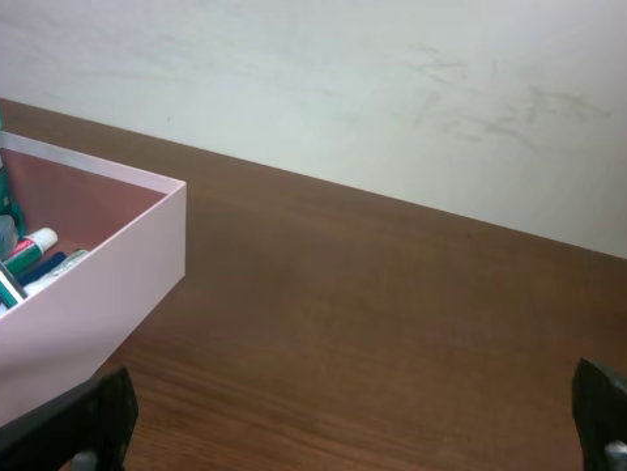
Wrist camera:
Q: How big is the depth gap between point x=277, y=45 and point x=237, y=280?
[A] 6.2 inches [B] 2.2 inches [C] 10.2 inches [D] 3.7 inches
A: A
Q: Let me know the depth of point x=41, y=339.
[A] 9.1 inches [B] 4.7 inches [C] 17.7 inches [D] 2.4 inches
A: A
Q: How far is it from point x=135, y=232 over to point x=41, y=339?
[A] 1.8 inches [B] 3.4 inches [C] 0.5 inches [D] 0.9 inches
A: B
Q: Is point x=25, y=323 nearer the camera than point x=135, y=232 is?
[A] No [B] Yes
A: B
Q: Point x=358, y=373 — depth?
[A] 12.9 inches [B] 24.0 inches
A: A
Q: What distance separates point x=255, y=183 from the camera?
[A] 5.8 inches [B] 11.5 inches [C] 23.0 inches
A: C
